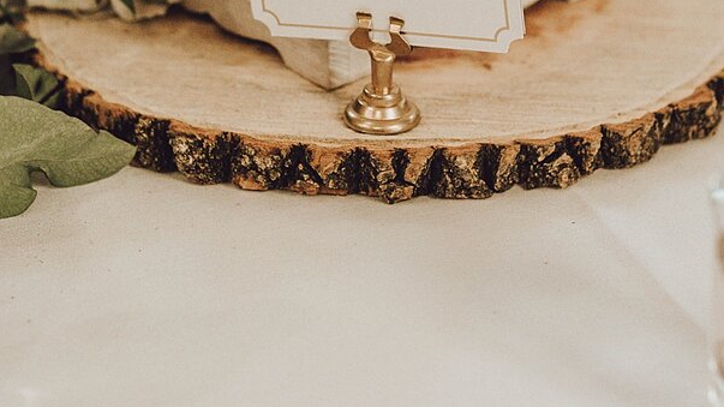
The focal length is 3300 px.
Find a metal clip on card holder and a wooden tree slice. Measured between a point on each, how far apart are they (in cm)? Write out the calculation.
Metal clip on card holder: at (382, 84), depth ~ 106.5 cm
Wooden tree slice: at (465, 100), depth ~ 109.3 cm
Difference in the image plane ~ 2.8 cm
Depth difference = 109.3 - 106.5 = 2.8 cm
Straight-line distance = sqrt(difference in the image plane**2 + depth difference**2) = sqrt(2.8**2 + 2.8**2) = 4.0 cm
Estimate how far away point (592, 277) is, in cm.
103.3
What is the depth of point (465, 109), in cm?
108.7
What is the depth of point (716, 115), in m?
1.103
